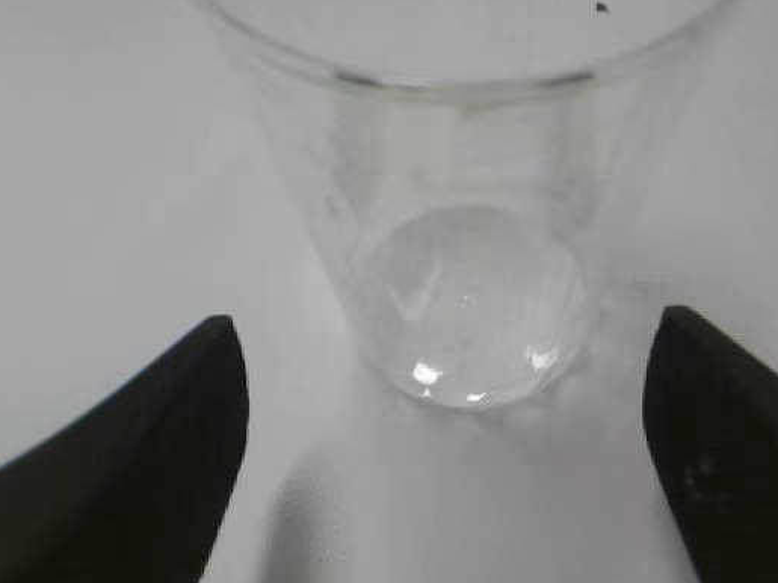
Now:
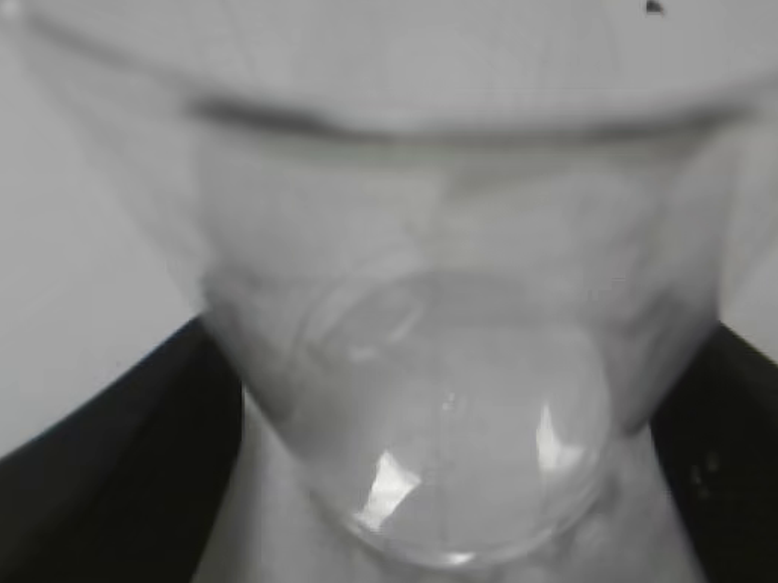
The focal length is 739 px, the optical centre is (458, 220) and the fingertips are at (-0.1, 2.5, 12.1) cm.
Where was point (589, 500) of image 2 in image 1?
[568, 363]
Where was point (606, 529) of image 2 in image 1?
[580, 384]
